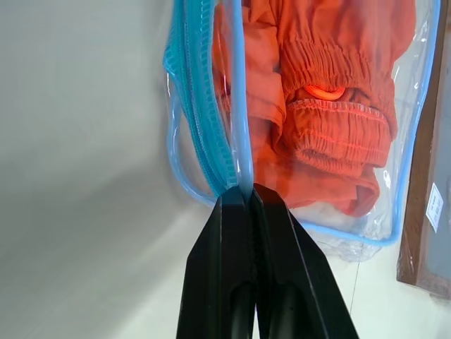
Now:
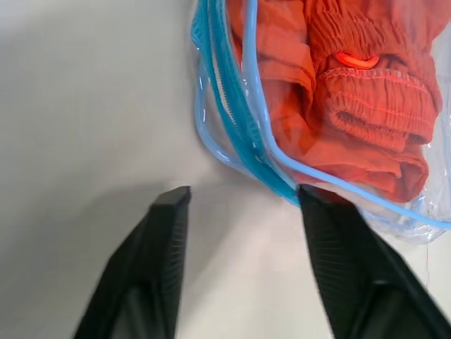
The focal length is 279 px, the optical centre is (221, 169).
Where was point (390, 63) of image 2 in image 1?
[355, 95]
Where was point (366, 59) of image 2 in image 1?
[333, 91]
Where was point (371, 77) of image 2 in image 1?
[336, 110]
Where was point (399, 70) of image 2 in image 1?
[363, 103]
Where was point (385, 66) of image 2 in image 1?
[350, 98]
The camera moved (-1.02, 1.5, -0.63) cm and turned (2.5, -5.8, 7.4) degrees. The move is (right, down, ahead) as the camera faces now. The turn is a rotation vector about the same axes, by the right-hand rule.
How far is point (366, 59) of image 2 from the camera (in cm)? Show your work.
In image 1: (333, 91)
Lens distortion: small
With the camera's turn undone = (333, 91) rotated by (-2.5, 5.8, -7.4) degrees = (355, 85)
Disparity in y = 85 − 59 = 26 px
Pixels from centre = 85 − 169 = -84 px
Depth = (focal length × move down − pixels from centre × move ahead) / disparity = (279 × 1.5 − (-84) × (-0.63)) / 26 = (418.5 − 52.92) / 26 = 365.58 / 26 = 14.1 cm
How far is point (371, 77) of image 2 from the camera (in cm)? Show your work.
In image 1: (336, 110)
Lens distortion: small
With the camera's turn undone = (336, 110) rotated by (-2.5, 5.8, -7.4) degrees = (361, 103)
Disparity in y = 103 − 77 = 26 px
Pixels from centre = 103 − 169 = -66 px
Depth = (focal length × move down − pixels from centre × move ahead) / disparity = (279 × 1.5 − (-66) × (-0.63)) / 26 = (418.5 − 41.58) / 26 = 376.92 / 26 = 14.5 cm
